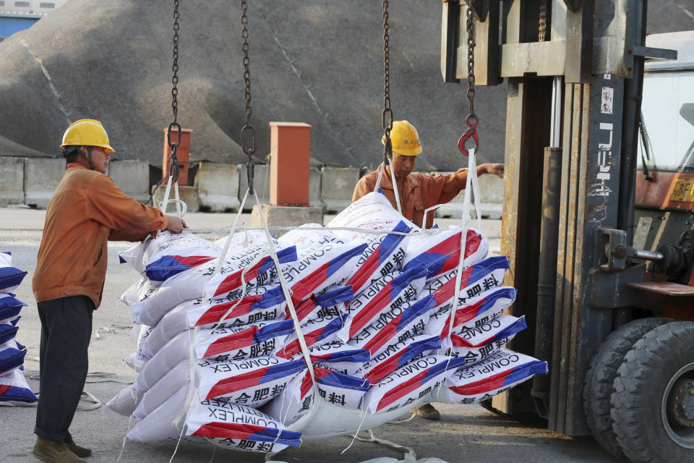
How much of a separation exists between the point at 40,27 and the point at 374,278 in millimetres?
30178

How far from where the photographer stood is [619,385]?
4.32 meters

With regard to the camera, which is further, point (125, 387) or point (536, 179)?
point (125, 387)

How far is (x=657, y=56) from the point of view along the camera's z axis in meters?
4.50

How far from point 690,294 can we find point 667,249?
44cm

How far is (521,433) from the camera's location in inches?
198

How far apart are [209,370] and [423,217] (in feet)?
7.81

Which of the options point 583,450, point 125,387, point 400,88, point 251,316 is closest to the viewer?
point 251,316

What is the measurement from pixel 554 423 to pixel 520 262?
965 millimetres

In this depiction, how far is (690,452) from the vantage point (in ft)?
14.5

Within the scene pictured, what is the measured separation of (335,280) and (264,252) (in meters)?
0.38

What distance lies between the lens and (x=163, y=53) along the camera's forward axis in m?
30.1

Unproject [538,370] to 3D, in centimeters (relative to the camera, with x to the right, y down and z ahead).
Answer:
(100, 72, 436)

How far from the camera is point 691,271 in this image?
15.2 ft

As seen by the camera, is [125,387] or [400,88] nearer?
[125,387]

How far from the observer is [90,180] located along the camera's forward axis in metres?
4.36

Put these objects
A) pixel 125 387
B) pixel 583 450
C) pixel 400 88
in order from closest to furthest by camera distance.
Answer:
pixel 583 450, pixel 125 387, pixel 400 88

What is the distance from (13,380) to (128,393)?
48.0 inches

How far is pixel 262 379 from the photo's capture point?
383 centimetres

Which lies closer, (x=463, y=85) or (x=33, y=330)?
(x=33, y=330)

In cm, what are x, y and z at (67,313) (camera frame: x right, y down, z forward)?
(-144, 42, 430)

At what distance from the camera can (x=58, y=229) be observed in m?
4.33

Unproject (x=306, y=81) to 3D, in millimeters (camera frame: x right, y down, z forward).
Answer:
(-1523, -5592, 31109)
